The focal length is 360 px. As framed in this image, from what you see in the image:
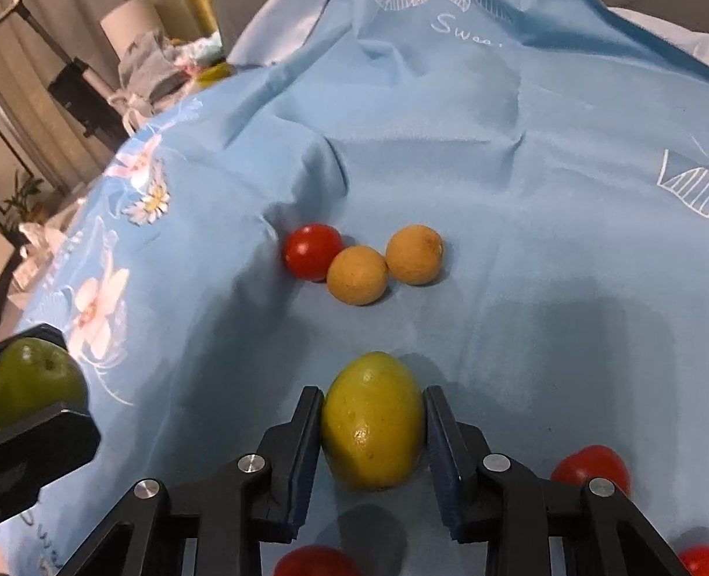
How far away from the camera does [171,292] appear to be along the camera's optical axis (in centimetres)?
19.7

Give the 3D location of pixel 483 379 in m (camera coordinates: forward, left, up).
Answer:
(0.129, -0.050, -0.035)

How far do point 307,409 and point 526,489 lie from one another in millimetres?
67

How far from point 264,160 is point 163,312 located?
0.367ft

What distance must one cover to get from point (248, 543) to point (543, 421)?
10.8cm

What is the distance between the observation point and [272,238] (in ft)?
0.53

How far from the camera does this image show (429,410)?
0.10 m

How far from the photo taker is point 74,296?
0.768 ft

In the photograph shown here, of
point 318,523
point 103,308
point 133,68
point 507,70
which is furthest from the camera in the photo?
point 133,68

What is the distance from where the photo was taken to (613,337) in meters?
0.12

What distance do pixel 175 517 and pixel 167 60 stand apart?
67.3 cm

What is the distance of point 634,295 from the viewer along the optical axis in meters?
0.12

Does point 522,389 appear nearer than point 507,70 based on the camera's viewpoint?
Yes

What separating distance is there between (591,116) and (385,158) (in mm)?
155

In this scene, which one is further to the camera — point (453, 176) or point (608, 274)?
point (453, 176)

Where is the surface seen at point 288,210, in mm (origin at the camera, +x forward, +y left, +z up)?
(172, 33, 38)

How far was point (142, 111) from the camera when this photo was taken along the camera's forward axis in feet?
1.55

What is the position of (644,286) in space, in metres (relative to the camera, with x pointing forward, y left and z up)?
(0.125, -0.133, 0.003)

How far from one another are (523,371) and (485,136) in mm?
118

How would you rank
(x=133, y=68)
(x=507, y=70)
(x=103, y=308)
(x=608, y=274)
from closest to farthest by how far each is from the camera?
(x=608, y=274), (x=103, y=308), (x=507, y=70), (x=133, y=68)

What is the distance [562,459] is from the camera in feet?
0.34

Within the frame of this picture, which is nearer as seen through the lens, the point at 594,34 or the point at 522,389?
the point at 522,389

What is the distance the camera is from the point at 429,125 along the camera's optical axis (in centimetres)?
17.9
